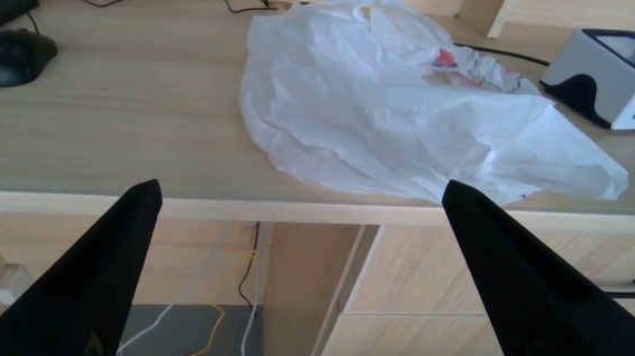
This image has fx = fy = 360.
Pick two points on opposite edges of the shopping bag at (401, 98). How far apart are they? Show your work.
True size ≈ 25.3 cm
Endpoints: (242, 81), (565, 117)
Size in pixels = √((565 - 242)² + (117 - 81)²) = 325 px
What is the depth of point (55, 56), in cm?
39.7
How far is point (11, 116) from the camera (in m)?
0.317
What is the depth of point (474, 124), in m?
0.208
